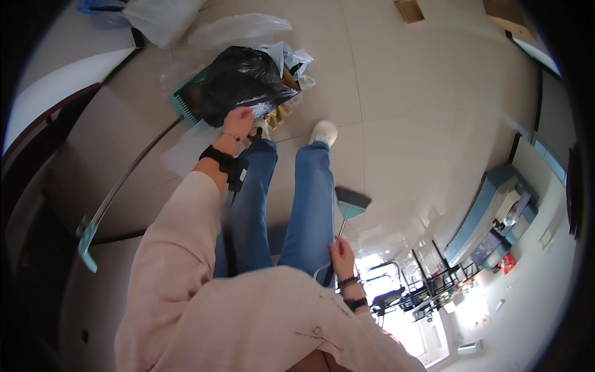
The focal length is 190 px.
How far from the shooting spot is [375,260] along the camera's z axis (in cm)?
219.0

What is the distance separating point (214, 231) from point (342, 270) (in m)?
0.308

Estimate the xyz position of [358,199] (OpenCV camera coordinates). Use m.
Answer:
(0.429, 0.041, 1.174)

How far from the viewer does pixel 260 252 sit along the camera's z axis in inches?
19.51

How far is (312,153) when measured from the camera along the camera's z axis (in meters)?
0.740

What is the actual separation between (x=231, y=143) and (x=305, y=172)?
360 millimetres

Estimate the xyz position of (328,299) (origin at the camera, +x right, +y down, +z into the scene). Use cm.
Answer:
(5.2, 15.3, 23.8)

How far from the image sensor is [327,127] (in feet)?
2.663

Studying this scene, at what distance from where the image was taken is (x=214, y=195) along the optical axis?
0.273 m

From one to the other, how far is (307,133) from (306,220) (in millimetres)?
520

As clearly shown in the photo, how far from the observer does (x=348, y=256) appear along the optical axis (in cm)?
43.7

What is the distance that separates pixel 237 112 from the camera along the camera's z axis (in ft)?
1.180

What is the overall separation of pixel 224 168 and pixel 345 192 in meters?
0.923

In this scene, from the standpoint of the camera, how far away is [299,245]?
0.507m

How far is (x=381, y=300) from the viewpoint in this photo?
1631mm

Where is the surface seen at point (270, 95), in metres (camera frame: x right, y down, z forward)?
(-0.075, -0.338, 0.598)
